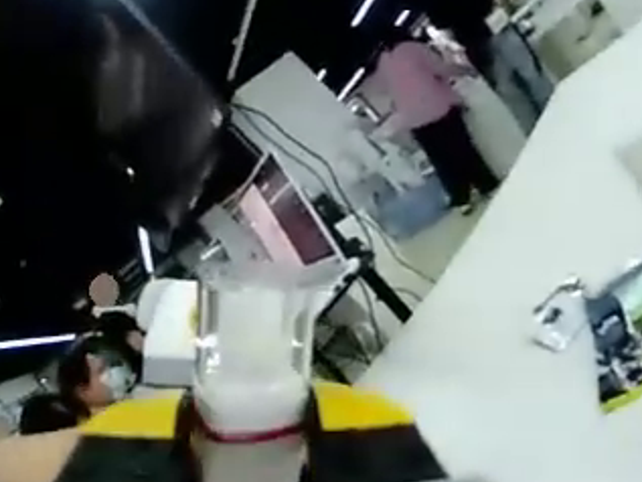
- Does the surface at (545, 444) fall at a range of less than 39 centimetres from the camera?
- yes
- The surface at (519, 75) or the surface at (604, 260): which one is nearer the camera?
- The surface at (604, 260) is nearer.
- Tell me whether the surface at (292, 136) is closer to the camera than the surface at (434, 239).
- no
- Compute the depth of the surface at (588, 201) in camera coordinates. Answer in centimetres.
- The surface at (588, 201) sits about 50.3 centimetres away.
